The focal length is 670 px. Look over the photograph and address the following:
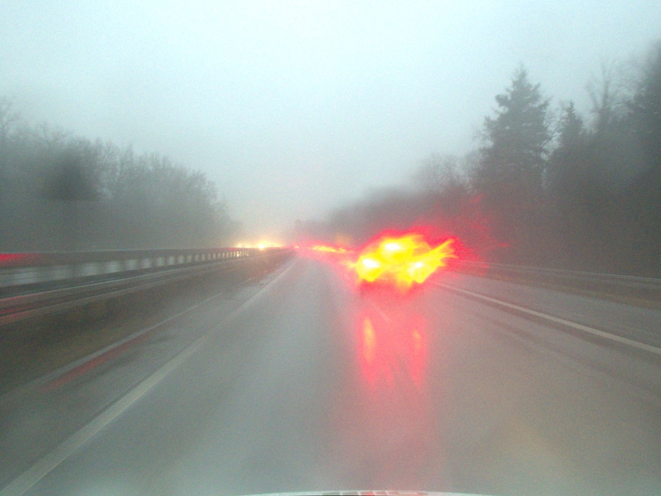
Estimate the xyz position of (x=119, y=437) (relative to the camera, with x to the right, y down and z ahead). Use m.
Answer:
(-1.78, 1.51, 5.65)

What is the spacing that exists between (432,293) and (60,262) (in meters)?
10.4

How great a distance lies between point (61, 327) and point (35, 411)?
5.10 m

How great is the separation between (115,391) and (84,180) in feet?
16.3

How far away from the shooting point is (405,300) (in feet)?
58.6

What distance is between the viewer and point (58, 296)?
9628 mm

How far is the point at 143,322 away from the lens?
12.1 meters

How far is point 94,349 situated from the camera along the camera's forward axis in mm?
9089

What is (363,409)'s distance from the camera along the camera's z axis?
21.1 feet

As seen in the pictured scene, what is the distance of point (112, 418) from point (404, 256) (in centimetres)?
1258

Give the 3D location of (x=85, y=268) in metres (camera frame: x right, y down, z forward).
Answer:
(-4.16, 0.34, 11.38)

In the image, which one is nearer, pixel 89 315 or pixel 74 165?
pixel 74 165

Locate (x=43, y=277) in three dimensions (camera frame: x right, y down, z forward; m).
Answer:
(-4.26, 0.41, 9.98)

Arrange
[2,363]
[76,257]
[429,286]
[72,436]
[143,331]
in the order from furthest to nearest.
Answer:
[429,286]
[143,331]
[76,257]
[2,363]
[72,436]

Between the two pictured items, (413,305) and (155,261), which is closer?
(155,261)

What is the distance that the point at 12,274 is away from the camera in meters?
8.78

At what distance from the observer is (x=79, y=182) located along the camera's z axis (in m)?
11.0

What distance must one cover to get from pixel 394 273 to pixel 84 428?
42.3 feet

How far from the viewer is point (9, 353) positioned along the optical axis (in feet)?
23.1

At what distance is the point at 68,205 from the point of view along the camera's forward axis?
10937mm

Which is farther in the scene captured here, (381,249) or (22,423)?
(381,249)

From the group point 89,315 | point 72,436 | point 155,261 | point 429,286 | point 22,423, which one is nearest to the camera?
point 72,436

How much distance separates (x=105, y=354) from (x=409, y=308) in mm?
10251
